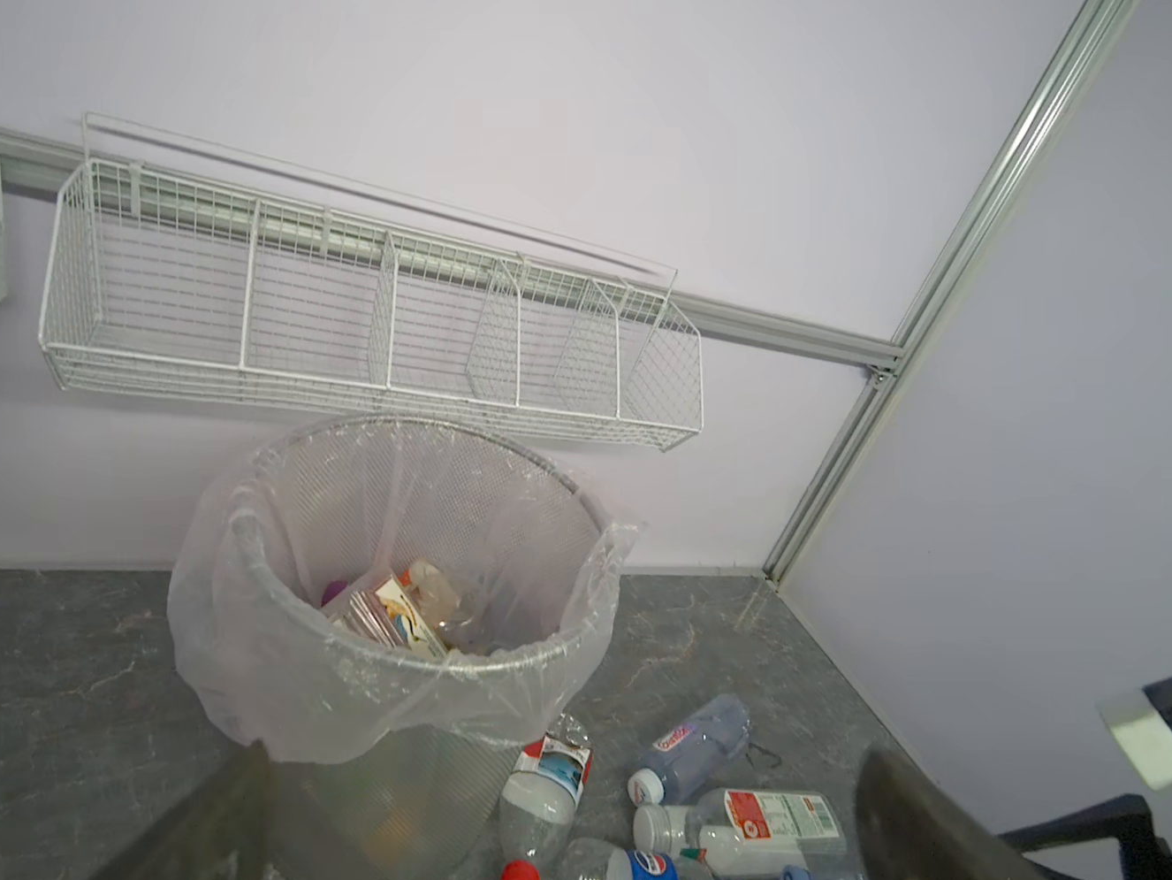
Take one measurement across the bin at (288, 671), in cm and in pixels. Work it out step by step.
Real size ≈ 23.3 cm
Edges: (196, 515), (522, 744)
Size in pixels = √((522 − 196)² + (744 − 515)²) = 398 px
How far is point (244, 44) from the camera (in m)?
0.476
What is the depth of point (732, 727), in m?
0.661
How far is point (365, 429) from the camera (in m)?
0.489
